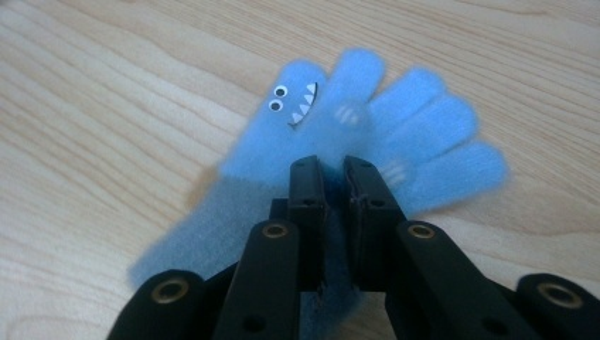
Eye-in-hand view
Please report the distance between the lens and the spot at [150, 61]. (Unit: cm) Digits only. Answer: 13.6
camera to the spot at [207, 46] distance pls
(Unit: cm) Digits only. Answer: 14.1
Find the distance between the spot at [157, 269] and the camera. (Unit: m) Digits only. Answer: 0.100
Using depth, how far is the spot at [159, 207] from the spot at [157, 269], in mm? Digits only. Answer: 23
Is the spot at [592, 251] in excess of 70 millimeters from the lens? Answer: yes
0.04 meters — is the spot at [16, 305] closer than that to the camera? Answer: no
